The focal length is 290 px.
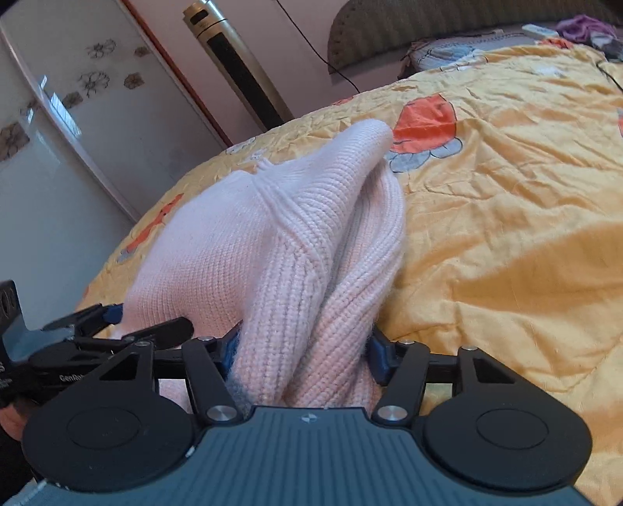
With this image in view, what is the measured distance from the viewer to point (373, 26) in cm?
91.8

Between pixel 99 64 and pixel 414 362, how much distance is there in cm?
154.1

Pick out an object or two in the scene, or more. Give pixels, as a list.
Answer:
- wardrobe (58, 117)
- garment (273, 241)

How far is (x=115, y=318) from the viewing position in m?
0.232

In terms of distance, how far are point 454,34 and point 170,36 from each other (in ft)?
4.663

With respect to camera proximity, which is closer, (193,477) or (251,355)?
(193,477)

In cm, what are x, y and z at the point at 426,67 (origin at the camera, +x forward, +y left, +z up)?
(66.3, -35.2, 57.0)

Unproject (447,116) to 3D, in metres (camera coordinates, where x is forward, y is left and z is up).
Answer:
(0.274, -0.160, 0.165)

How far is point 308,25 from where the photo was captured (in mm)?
980

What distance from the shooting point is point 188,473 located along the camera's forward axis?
0.124 feet

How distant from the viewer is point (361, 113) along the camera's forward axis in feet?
1.413

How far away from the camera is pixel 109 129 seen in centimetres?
91.5

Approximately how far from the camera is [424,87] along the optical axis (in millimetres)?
408

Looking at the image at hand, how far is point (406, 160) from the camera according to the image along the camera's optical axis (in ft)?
0.838

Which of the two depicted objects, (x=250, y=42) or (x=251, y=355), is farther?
(x=250, y=42)

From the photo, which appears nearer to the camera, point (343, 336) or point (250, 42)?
point (343, 336)

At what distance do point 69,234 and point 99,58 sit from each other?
849mm
